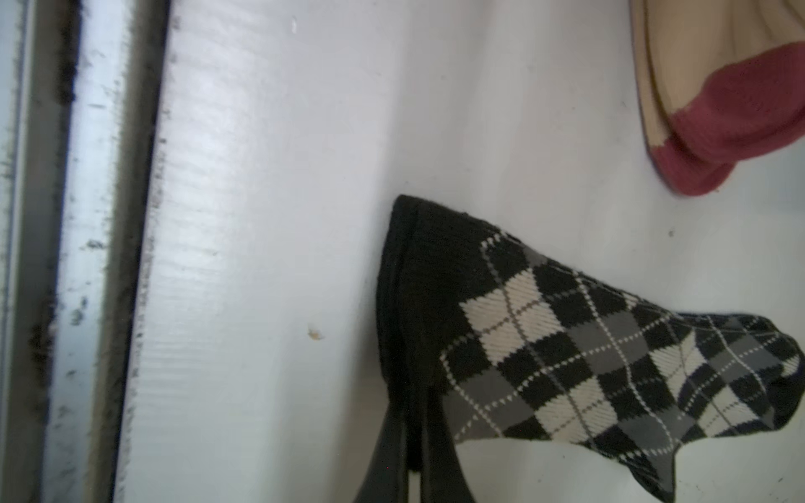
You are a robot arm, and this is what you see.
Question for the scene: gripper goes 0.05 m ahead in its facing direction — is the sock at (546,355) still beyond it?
no
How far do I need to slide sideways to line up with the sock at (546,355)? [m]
right 0.061
